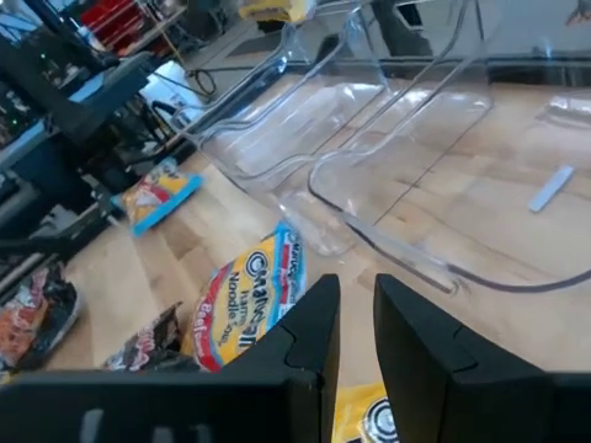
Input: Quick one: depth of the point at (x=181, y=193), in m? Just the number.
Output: 0.603
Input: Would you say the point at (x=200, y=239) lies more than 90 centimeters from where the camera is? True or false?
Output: false
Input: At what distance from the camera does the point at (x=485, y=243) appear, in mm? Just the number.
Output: 267
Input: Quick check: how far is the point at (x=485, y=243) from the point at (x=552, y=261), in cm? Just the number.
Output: 4.4
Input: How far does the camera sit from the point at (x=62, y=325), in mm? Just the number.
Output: 505
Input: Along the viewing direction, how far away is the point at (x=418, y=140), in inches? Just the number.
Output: 15.4
